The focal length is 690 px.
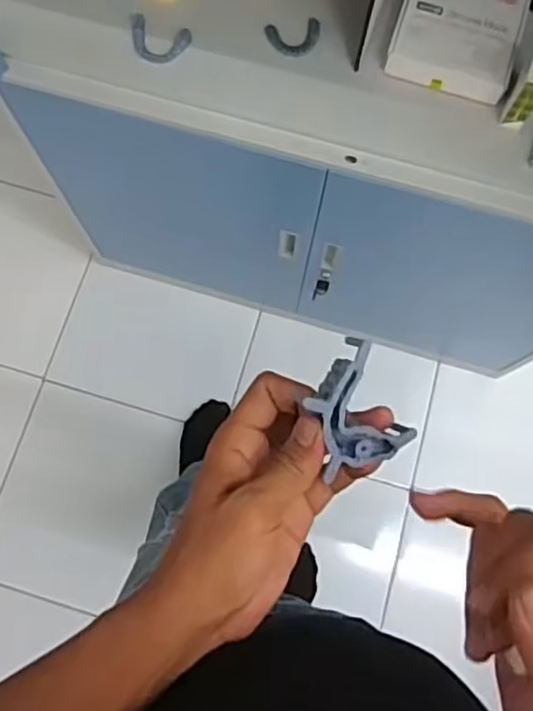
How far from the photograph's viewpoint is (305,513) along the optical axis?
1.404 ft

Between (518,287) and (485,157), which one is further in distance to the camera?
(518,287)

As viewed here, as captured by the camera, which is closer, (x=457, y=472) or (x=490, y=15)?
(x=490, y=15)

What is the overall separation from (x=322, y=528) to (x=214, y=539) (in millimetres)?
1019

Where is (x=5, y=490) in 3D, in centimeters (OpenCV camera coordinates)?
(-52.7, 26.9, 142.3)

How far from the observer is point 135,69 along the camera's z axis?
2.623 feet

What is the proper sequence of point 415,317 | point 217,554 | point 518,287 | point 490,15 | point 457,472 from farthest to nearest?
point 457,472 → point 415,317 → point 518,287 → point 490,15 → point 217,554

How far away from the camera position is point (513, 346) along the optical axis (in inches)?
54.17

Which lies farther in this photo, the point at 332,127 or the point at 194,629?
the point at 332,127

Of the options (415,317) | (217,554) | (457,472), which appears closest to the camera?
(217,554)

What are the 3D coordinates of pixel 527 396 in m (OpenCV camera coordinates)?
(0.589, 0.089, 1.586)

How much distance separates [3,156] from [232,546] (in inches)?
49.95

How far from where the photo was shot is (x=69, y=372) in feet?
4.831

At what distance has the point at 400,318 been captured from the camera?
58.41 inches

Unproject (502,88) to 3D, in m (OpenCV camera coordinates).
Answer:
(0.268, -0.302, 0.760)

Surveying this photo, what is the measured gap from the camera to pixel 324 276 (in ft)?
3.667

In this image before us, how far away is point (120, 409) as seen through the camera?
151.3 cm

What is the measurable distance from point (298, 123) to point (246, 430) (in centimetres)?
52.9

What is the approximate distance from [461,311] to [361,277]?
0.219 meters

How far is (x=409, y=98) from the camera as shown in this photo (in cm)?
78.4

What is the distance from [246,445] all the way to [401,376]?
3.654 ft

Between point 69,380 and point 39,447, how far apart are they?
14.8cm

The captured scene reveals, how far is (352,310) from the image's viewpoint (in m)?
1.517
